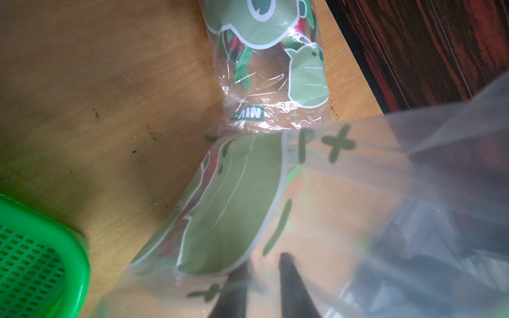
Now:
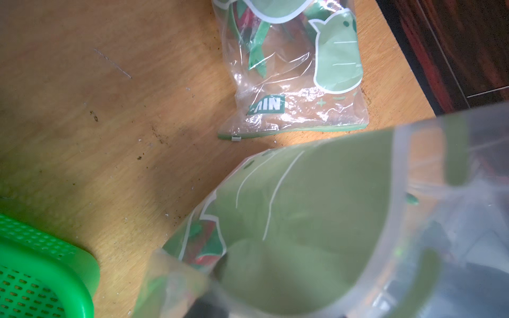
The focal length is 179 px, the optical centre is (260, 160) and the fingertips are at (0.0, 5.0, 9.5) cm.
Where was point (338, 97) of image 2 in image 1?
[309, 111]
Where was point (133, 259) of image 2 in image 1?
[121, 243]
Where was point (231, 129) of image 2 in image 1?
[217, 132]
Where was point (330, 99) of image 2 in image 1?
[302, 112]
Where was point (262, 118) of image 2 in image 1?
[245, 124]
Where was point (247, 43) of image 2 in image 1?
[234, 63]
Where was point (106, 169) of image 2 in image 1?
[103, 159]
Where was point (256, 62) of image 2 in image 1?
[241, 78]
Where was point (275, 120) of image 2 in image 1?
[256, 127]
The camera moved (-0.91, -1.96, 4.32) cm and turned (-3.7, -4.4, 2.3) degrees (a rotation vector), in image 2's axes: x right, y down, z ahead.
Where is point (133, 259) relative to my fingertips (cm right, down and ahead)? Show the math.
Same point in image 1: (121, 243)
Lens distortion: small
Corrected for the turn = (121, 243) rotated by (3.7, 4.4, -2.3) degrees = (148, 230)
Shift in y = 230 - 259 = -29 px
Pixels from centre = 230 - 160 = 70 px
Depth = (focal length × move down - pixels from centre × move ahead) / shift = (179 × (-1.96) - 70 × 4.32) / (-29) = (-350.84 - 302.4) / (-29) = -653.24 / (-29) = 22.5 cm
Right of the camera ≈ -16.1 cm
Down from the camera ≈ 11.7 cm
From the fingertips = (right, down, depth) - fingertips = (-16.1, 11.7, 22.5) - (0.0, 5.0, 9.5) = (-16.1, 6.7, 13.0) cm
Between the fingers? no
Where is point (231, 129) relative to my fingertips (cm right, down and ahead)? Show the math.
Same point in image 1: (217, 132)
Lens distortion: small
Corrected for the turn = (217, 132) rotated by (3.7, 4.4, -2.3) degrees = (230, 122)
Shift in y = 122 - 129 = -7 px, too small to triangulate
Depth by eye ≈ 25.5 cm
Right of the camera ≈ -4.2 cm
Down from the camera ≈ -4.2 cm
From the fingertips = (right, down, depth) - fingertips = (-4.2, -4.2, 25.5) - (0.0, 5.0, 9.5) = (-4.2, -9.2, 16.0) cm
Between the fingers? no
